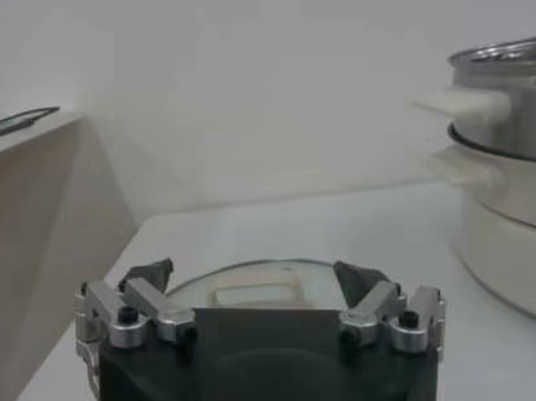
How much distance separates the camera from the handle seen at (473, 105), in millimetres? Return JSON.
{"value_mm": 340}
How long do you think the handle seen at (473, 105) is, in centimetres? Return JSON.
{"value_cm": 8.1}
